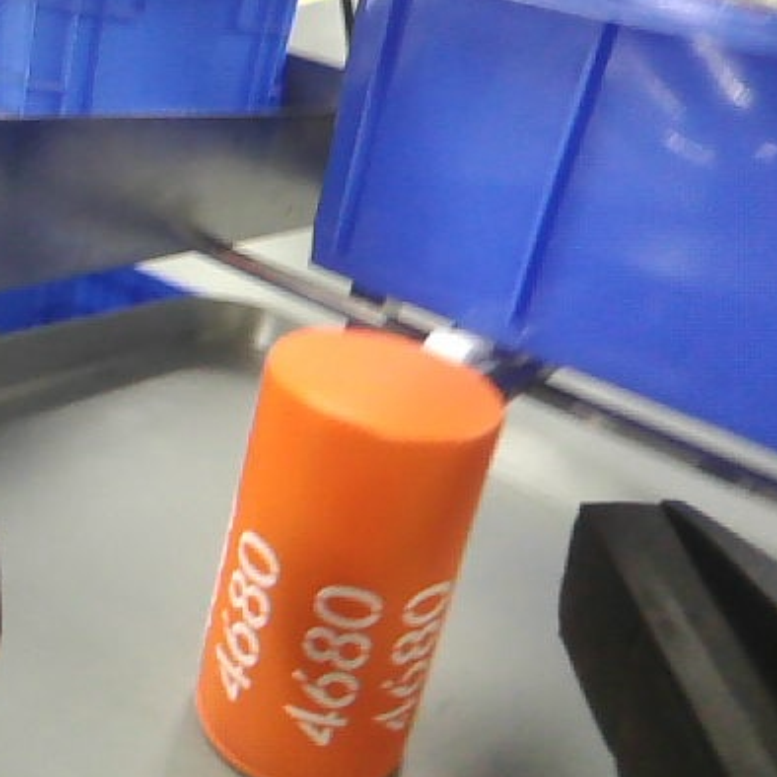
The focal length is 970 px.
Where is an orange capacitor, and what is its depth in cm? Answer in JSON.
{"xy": [373, 436], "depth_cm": 16.8}
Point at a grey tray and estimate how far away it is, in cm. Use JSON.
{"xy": [97, 432], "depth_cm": 32.4}
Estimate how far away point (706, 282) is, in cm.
42.8
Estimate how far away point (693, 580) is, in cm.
9.5
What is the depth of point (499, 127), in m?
0.46
